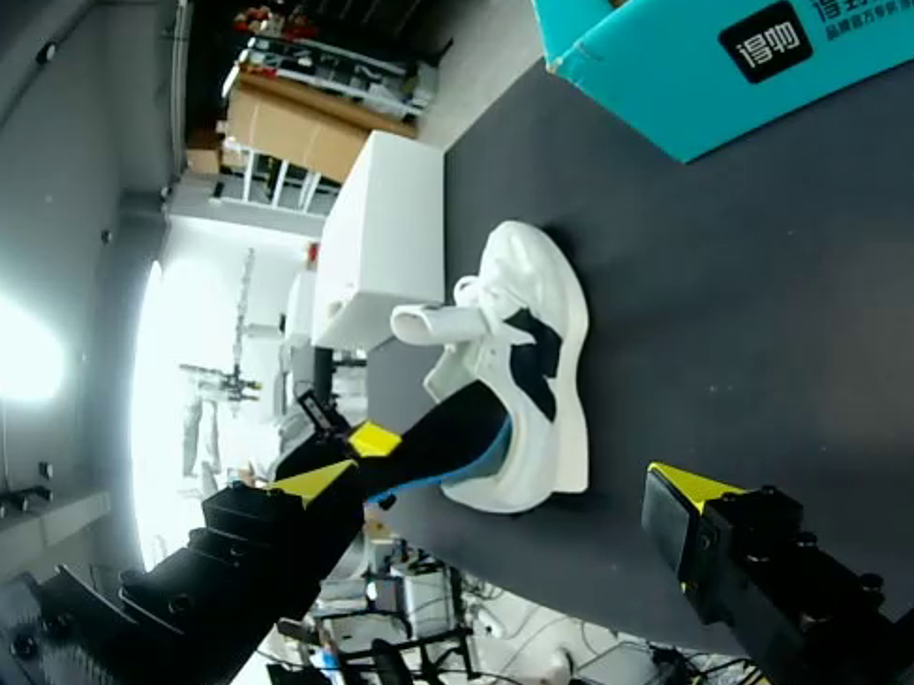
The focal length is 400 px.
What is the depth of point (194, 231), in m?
3.79
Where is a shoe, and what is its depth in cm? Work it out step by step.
Position in the image: (526, 295)
Opposite edges: (477, 274), (546, 496)
Size in the image = √((546 − 477)² + (496 − 274)²) = 232 px
Actual size ≈ 21.3 cm
Depth = focal length × actual size / size in the image = 400 × 21.3 / 232 = 36.7 cm
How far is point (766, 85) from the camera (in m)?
0.19
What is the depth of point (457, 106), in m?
2.58
